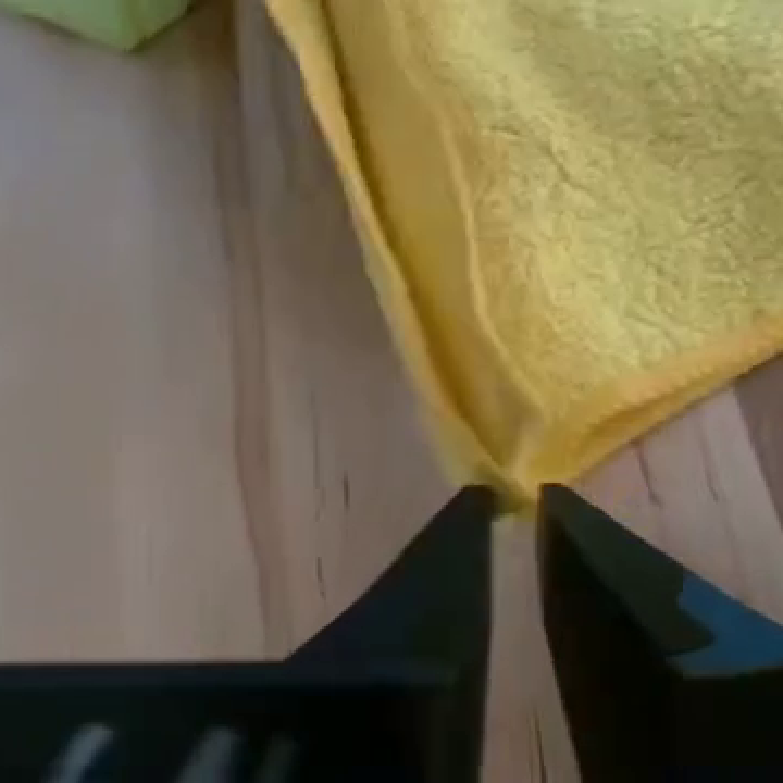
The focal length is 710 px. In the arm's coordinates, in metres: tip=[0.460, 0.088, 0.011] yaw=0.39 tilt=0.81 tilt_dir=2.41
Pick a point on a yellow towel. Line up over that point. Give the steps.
Yellow towel: pixel (653, 172)
Going straight down, the gripper lands at: (542, 531)
Error right in the image ≈ 0.026 m
Error up in the image ≈ 0.065 m
Image right, in the arm's axes = (cos(yaw), sin(yaw)) = (cos(0.39), sin(0.39)) = (0.925, 0.380)
Image up, in the arm's axes = (-sin(yaw), cos(yaw)) = (-0.380, 0.925)
Move = error right * image right + error up * image up = 0.026 * (0.925, 0.380) + 0.065 * (-0.380, 0.925) = (-0.001, 0.070) m
Goal = tip + move = (0.460, 0.088) + (-0.001, 0.070) = (0.459, 0.158) m
Length of the move = sqrt((-0.001)^2 + 0.070^2) = 0.070 m
Lined up already (within 0.02 m)? 0.070 >= 0.02, so no
